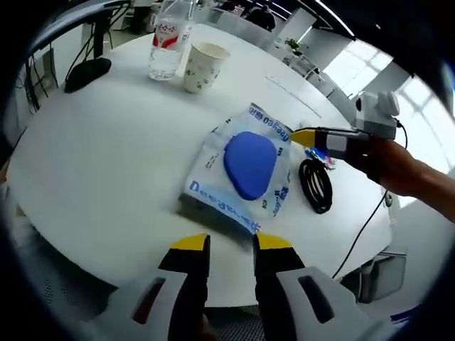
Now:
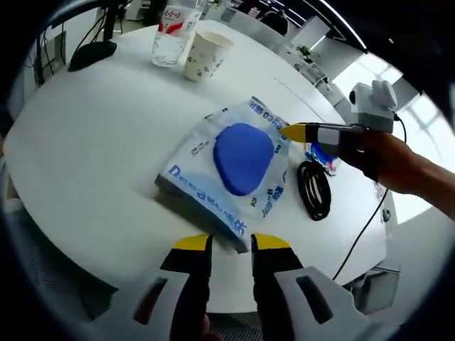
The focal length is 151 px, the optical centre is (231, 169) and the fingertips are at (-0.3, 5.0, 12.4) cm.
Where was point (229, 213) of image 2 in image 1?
[245, 217]
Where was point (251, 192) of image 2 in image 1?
[261, 196]
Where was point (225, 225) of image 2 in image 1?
[244, 228]
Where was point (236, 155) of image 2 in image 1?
[244, 162]
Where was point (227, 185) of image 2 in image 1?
[240, 192]
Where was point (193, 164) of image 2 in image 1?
[209, 177]
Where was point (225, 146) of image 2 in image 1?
[234, 156]
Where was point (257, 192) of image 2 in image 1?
[266, 195]
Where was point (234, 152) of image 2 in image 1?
[242, 160]
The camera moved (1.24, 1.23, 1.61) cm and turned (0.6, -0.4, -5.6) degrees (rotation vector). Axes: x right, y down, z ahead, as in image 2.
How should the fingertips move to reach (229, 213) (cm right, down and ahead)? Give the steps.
In image 1: (245, 217)
Lens distortion: small
With the camera's turn undone = (245, 217) rotated by (-0.6, 0.4, 5.6) degrees = (241, 220)
Parallax in x = 241 - 229 = 12 px
Pixels from centre = 241 - 231 = 10 px
Depth = (focal length · move right - pixels from centre · move ahead) / parallax = (151 · 1.24 - 10 · 1.61) / 12 = (187.24 - 16.1) / 12 = 171.14 / 12 = 14.3 cm
Right of the camera ≈ -0.2 cm
Down from the camera ≈ 4.3 cm
Offset = (right, down, depth) - fingertips = (-0.2, 4.3, 14.3) - (-0.3, 5.0, 12.4) = (0.1, -0.7, 1.9) cm
Between the fingers? no
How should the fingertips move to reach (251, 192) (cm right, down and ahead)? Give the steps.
In image 1: (261, 196)
Lens distortion: small
With the camera's turn undone = (261, 196) rotated by (-0.6, 0.4, 5.6) degrees = (259, 201)
Parallax in y = 201 - 192 = 9 px, too small to triangulate
Depth ≈ 16.4 cm
Right of the camera = (x - centre x) · depth / focal length = (251 - 231) · 16.4 / 151 = 2.2 cm
Down from the camera = (y - centre y) · depth / focal length = (192 - 169) · 16.4 / 151 = 2.5 cm
Offset = (right, down, depth) - fingertips = (2.2, 2.5, 16.4) - (-0.3, 5.0, 12.4) = (2.5, -2.5, 4.0) cm
Between the fingers? no
